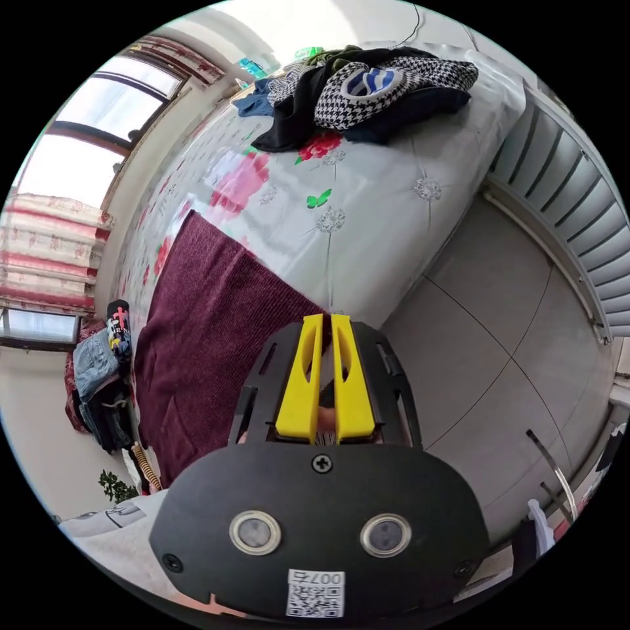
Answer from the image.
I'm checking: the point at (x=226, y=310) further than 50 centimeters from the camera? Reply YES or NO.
NO

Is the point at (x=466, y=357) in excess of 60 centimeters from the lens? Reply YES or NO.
YES

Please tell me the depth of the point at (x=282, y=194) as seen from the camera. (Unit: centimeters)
Its depth is about 28.7 centimeters.

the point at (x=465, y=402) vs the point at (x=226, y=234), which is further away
The point at (x=465, y=402).

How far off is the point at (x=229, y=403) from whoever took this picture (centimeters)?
About 29.7 centimeters.

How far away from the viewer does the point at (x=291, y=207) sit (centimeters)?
The depth is 27.4 centimeters.

